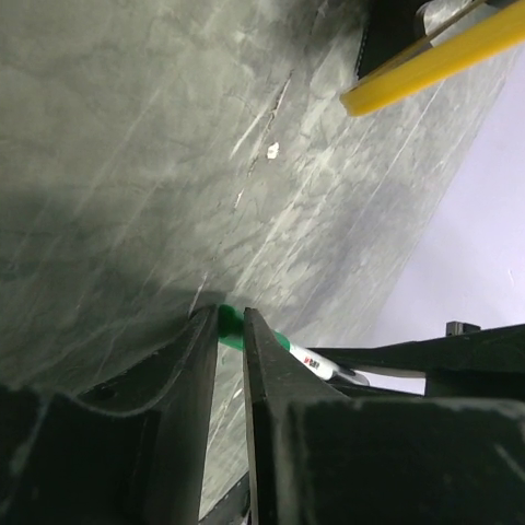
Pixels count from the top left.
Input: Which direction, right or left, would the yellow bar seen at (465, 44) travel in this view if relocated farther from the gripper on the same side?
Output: right
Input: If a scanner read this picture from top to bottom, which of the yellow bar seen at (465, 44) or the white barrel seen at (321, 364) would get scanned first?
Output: the yellow bar
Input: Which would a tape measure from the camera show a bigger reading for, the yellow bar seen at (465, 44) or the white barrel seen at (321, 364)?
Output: the white barrel
